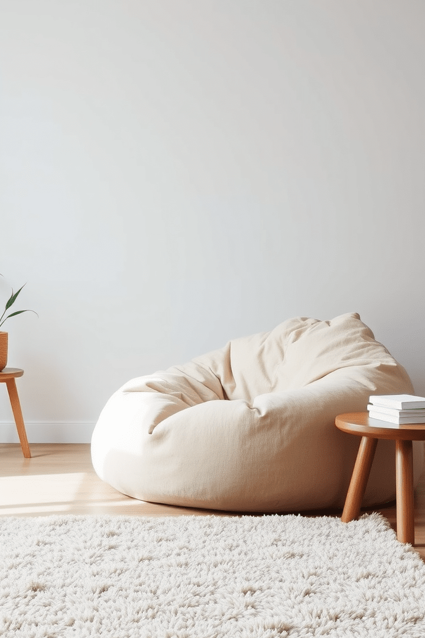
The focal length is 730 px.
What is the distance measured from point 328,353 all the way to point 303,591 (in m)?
1.46

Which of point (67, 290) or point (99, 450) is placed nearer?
point (99, 450)

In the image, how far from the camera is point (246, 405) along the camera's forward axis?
2.46 metres

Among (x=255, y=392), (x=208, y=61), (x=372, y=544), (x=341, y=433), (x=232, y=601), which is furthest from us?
(x=208, y=61)

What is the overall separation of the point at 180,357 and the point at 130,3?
1.86 metres

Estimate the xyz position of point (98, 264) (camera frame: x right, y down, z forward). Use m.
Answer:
(-0.60, -0.29, 3.80)

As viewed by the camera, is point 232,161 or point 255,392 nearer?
point 255,392

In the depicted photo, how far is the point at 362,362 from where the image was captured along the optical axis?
2.91 m

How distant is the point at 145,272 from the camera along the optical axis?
3807 millimetres

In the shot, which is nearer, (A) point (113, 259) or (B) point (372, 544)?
(B) point (372, 544)

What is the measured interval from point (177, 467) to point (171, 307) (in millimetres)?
1465

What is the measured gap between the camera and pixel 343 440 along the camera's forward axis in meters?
2.48

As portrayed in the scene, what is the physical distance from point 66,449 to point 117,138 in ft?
5.33

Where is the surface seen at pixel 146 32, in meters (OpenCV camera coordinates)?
(-0.34, -1.49, 3.80)

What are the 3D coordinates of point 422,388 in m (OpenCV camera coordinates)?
(1.10, 0.36, 3.85)

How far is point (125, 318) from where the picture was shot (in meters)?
3.81

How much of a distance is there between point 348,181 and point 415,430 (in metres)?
1.97

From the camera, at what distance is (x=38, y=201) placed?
3.79 m

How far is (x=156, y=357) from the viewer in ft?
12.5

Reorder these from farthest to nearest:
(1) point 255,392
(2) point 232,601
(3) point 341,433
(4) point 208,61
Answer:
(4) point 208,61, (1) point 255,392, (3) point 341,433, (2) point 232,601

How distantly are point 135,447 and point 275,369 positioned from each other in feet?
3.03

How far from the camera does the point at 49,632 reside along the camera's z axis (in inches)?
58.4

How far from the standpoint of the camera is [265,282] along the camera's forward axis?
3.82 meters
